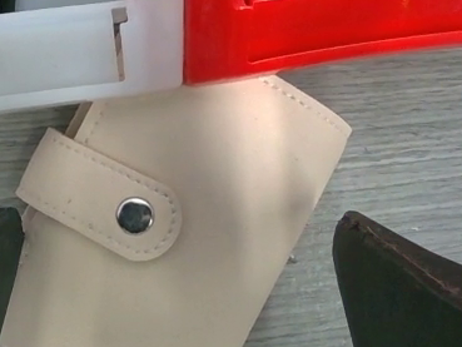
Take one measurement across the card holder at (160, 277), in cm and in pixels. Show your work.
Physical span: about 7.8 cm
Edges: (29, 161), (272, 288)
Apparent span = sqrt((272 - 29)^2 + (288 - 161)^2) = 274 px
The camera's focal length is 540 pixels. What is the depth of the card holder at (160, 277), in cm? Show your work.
Distance from the camera = focal length * physical span / apparent span = 540 * 7.8 / 274 = 15.4 cm
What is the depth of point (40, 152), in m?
0.150
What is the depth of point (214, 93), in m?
0.150
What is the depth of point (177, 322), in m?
0.152
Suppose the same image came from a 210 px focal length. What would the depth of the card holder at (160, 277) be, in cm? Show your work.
Distance from the camera = focal length * physical span / apparent span = 210 * 7.8 / 274 = 6.0 cm
